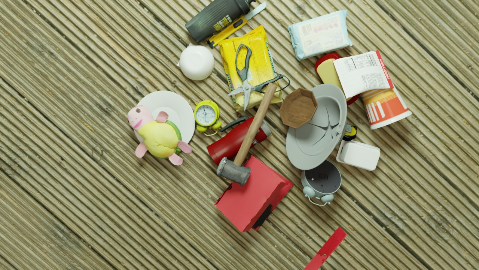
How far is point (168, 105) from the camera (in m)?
1.131
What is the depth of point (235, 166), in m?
1.003
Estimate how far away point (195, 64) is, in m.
1.069
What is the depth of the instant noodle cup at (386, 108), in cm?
105.4
